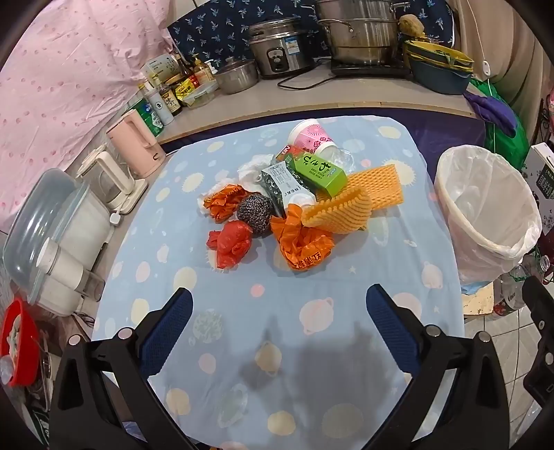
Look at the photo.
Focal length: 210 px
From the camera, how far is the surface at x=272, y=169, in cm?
34.6

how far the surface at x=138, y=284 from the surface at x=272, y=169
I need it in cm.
33.5

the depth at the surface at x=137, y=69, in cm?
67.7

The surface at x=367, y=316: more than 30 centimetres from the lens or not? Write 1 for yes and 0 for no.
0

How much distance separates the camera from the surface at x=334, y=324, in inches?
8.9

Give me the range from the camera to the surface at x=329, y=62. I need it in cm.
73.7

